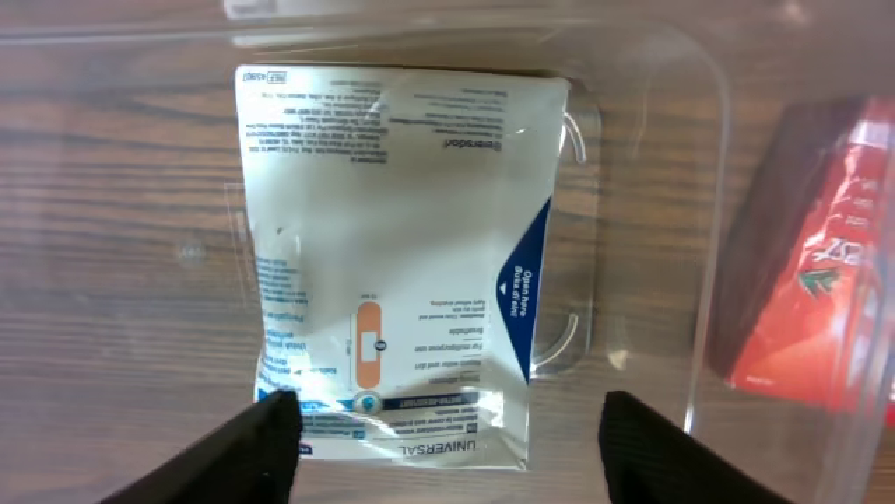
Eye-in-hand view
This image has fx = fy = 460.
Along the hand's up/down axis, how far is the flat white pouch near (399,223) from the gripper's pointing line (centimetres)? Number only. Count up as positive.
2.9
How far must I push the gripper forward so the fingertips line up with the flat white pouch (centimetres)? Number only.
3.6
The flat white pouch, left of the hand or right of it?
left
